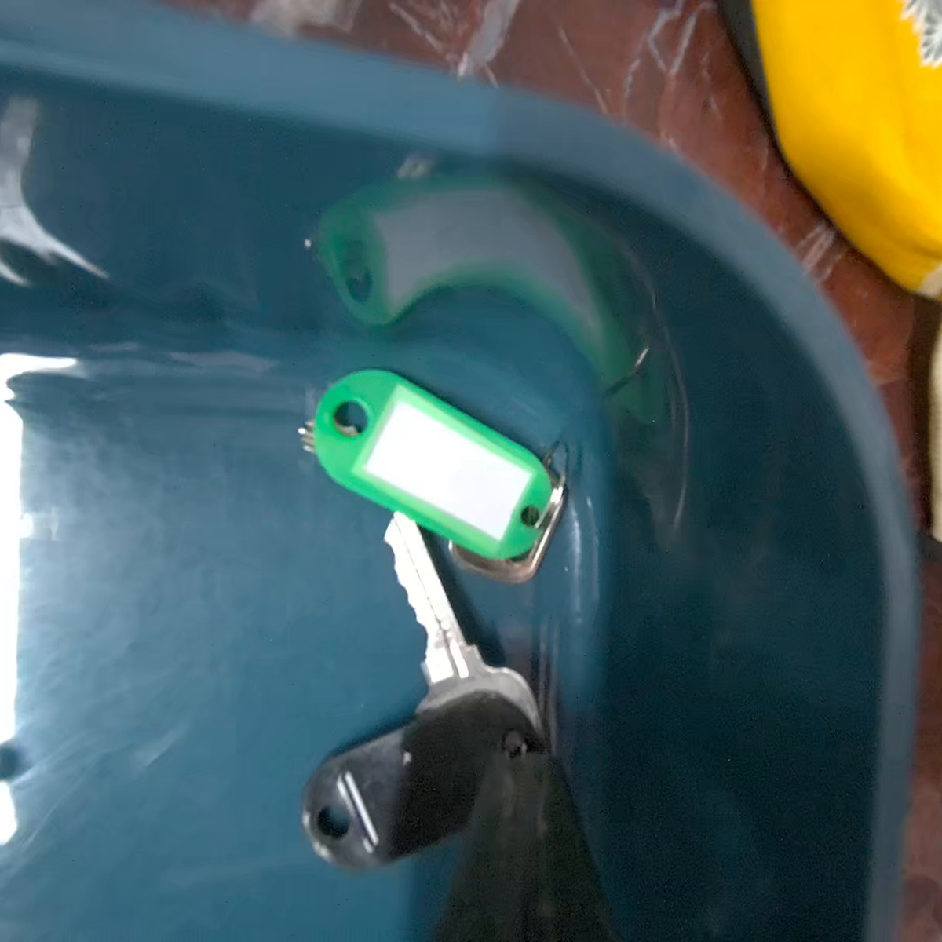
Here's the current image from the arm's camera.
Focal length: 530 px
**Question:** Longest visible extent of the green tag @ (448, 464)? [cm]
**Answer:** ~4.9 centimetres

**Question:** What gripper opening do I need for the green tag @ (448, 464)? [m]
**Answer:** ~0.022 metres

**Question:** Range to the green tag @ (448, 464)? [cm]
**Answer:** ~10.2 centimetres

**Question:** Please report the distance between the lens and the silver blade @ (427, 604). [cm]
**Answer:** ~10.7 centimetres

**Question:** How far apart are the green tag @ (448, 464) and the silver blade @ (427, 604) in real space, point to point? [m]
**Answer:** ~0.027 metres

